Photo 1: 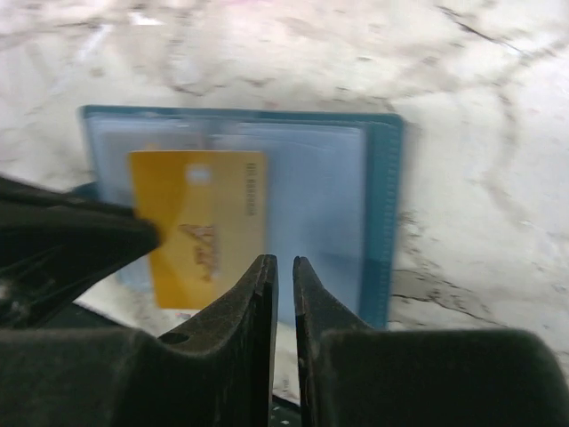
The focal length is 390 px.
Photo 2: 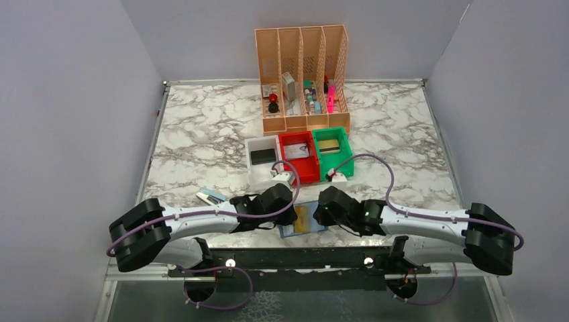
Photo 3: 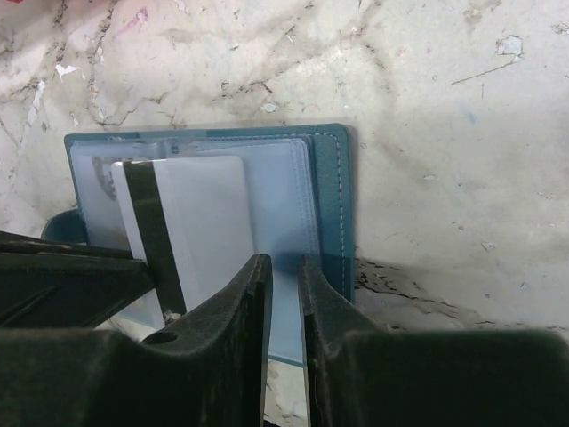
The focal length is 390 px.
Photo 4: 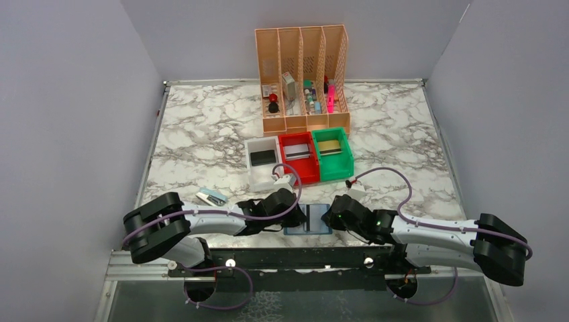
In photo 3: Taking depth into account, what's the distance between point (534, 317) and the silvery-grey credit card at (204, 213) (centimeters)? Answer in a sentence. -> The 3D distance between point (534, 317) and the silvery-grey credit card at (204, 213) comes to 12.5 cm.
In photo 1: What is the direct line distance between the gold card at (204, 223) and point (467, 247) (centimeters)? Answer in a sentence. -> A string stretched from the gold card at (204, 223) to point (467, 247) would measure 11.0 cm.
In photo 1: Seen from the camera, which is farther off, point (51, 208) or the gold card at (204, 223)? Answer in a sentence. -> Comparing how far point (51, 208) and the gold card at (204, 223) are from the camera, the farther is the gold card at (204, 223).
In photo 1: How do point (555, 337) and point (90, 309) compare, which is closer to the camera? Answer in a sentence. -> Depth-wise, of point (555, 337) and point (90, 309), the nearer is point (555, 337).
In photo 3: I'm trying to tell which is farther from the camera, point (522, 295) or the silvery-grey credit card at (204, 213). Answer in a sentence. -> Between point (522, 295) and the silvery-grey credit card at (204, 213), the object deeper in the scene is the silvery-grey credit card at (204, 213).
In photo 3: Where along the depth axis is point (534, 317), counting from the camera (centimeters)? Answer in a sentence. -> The z-distance from the camera to point (534, 317) is 11.9 cm.
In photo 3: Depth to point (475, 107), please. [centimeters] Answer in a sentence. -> Point (475, 107) has a depth from the camera of 11.4 cm.
